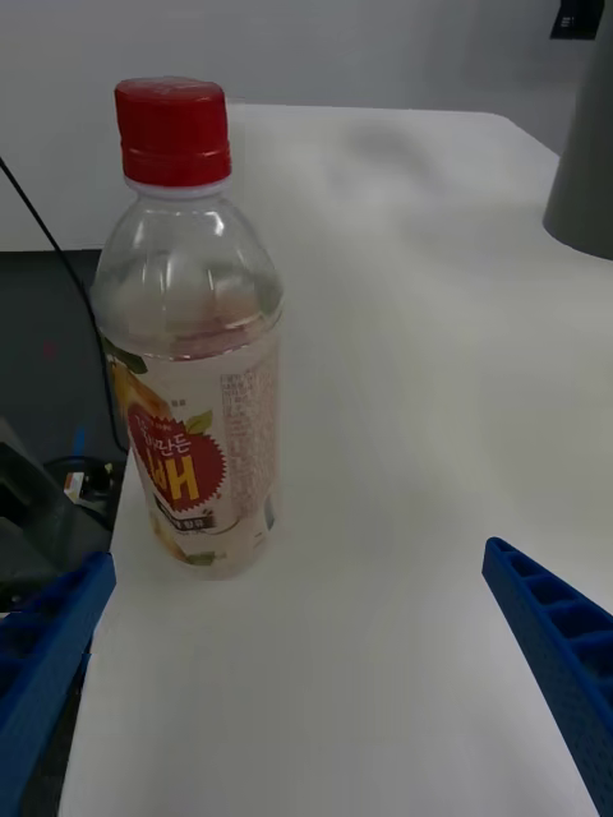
Q: In image coordinates where y increases downward, which object has the bigger y value: the plastic bottle located at (188, 313) or the red cap located at (162, 132)?
A: The plastic bottle.
Q: Would a positive result for the width of the red cap located at (162, 132) minus the width of the plastic bottle located at (188, 313) indicate a calculation mistake?
A: Yes.
Q: Would a positive result for the width of the plastic bottle located at (188, 313) minus the width of the red cap located at (162, 132) indicate a calculation mistake?
A: No.
